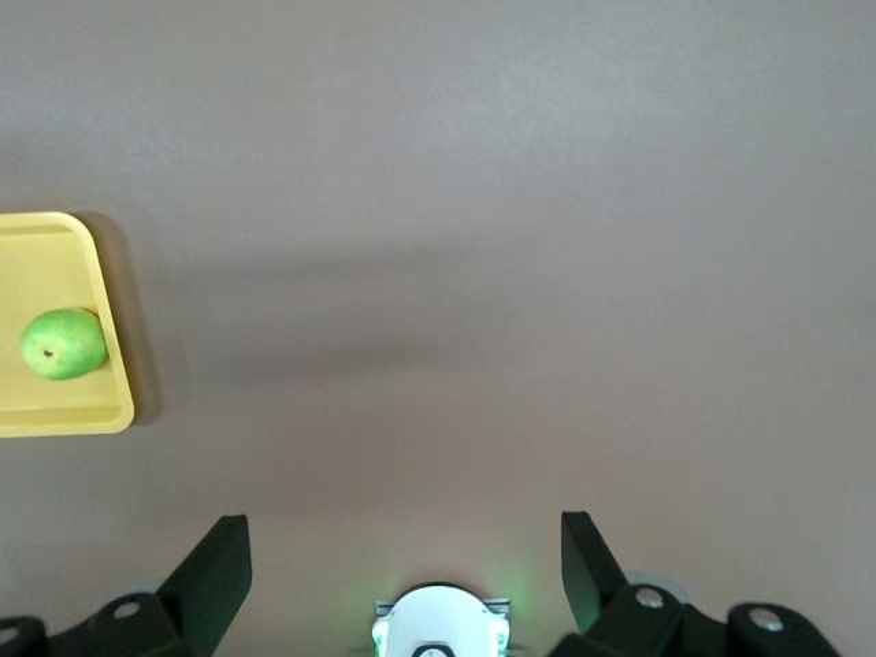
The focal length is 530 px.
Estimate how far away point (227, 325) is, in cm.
62.2
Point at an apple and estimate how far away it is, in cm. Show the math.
Location: (62, 342)
Edge pixels: (54, 311), (70, 378)
Size in the image = sqrt((70 - 54)^2 + (378 - 311)^2) = 69 px
Actual size: about 7.5 cm
Distance from the camera = focal length * actual size / size in the image = 530 * 7.5 / 69 = 57.6 cm
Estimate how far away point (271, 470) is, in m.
0.679
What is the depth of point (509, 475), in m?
0.667
